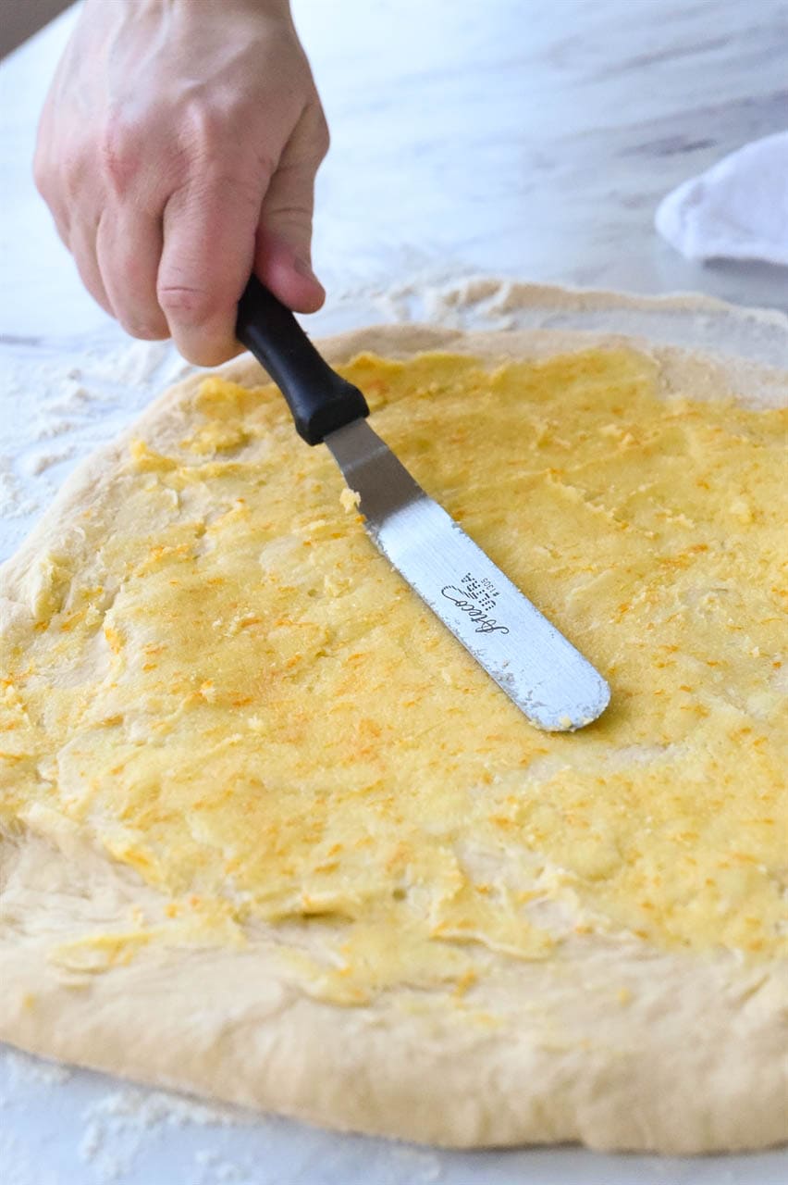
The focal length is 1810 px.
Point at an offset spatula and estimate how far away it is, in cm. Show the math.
Location: (424, 532)
Opposite edges: (242, 297), (580, 724)
Span in the image = √((580 − 242)² + (724 − 297)²) = 545 px
True span ≈ 13.8 cm
Distance from the camera = focal length × true span / span in the image = 1810 × 13.8 / 545 = 45.8 cm
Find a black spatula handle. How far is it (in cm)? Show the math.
Location: (296, 365)
Opposite edges: (244, 292), (341, 427)
Span in the image = √((341 − 244)² + (427 − 292)²) = 166 px
True span ≈ 4.3 cm
Distance from the camera = focal length × true span / span in the image = 1810 × 4.3 / 166 = 46.9 cm
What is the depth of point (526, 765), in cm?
41.2
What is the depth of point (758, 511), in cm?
47.1
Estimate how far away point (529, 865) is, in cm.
39.6
